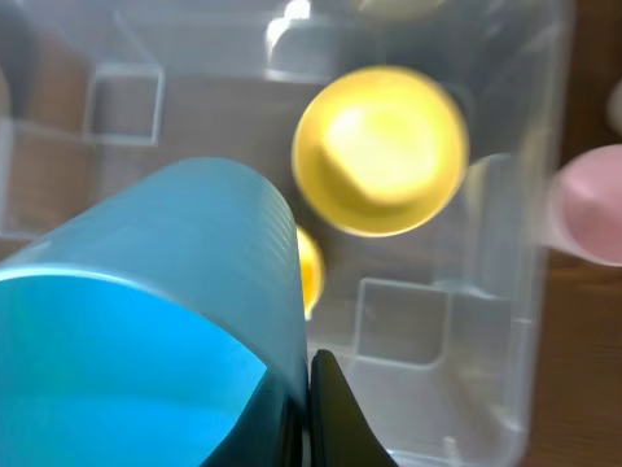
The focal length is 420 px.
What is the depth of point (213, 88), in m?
0.38
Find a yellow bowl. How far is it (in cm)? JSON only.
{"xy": [379, 147], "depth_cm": 33.1}
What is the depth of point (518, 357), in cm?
22.0
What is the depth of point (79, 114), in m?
0.41
